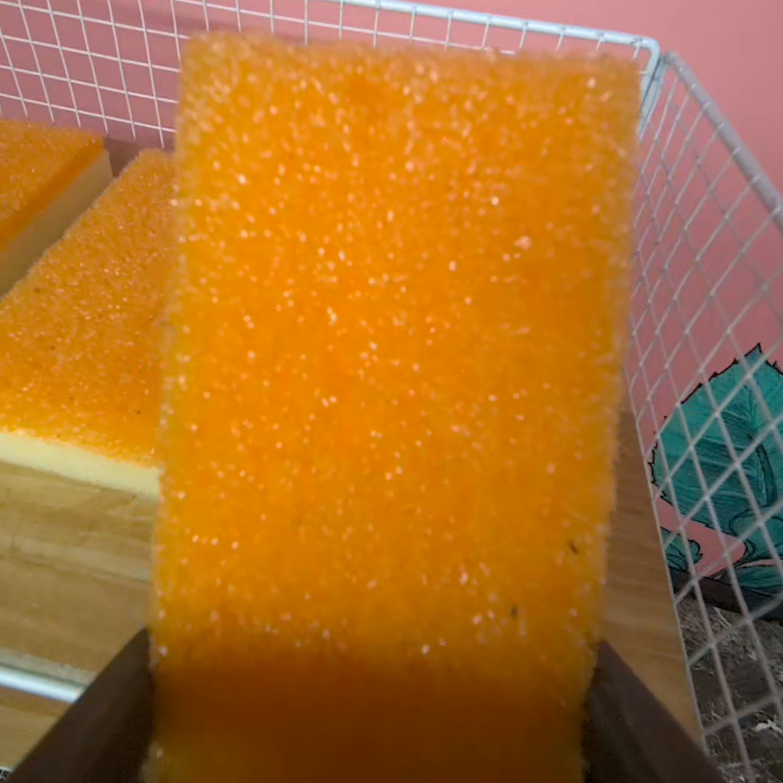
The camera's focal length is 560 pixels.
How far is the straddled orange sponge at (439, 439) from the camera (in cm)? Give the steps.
Real size ≈ 6.2 cm
Edge pixels: (163, 425), (614, 449)
Size in the image = √((614 - 163)² + (449 - 425)²) = 452 px
Depth = focal length × real size / size in the image = 560 × 6.2 / 452 = 7.7 cm
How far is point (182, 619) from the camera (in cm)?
7.9
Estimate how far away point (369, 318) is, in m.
0.076
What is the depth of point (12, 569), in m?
0.124
